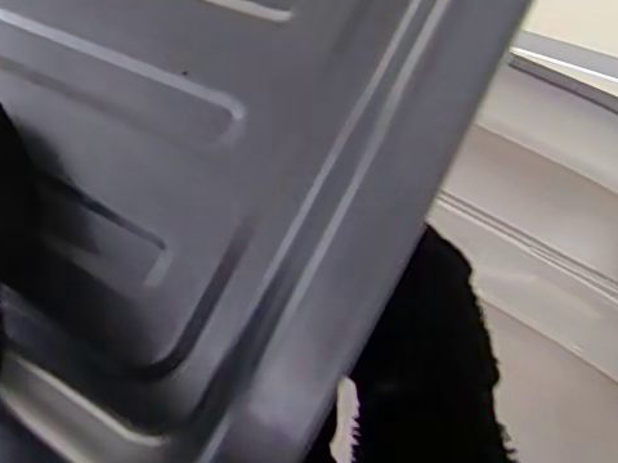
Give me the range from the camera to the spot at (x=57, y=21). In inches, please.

It's 5 in away.

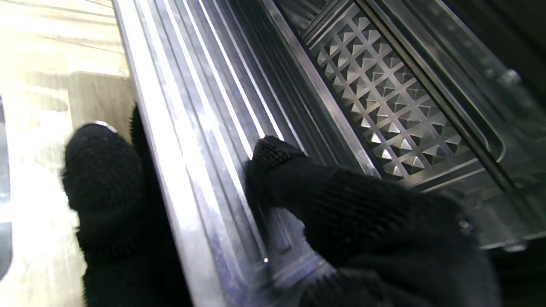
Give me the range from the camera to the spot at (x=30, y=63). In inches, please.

It's 6 in away.

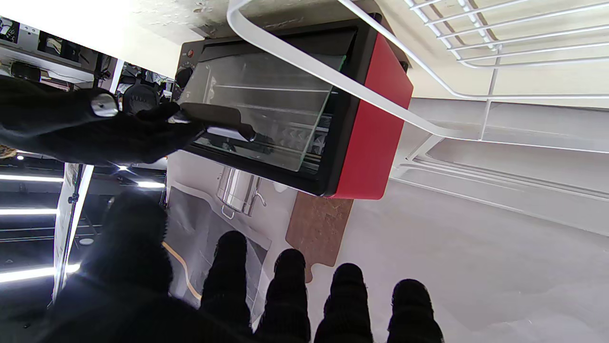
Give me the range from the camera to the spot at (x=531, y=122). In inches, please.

It's 16 in away.

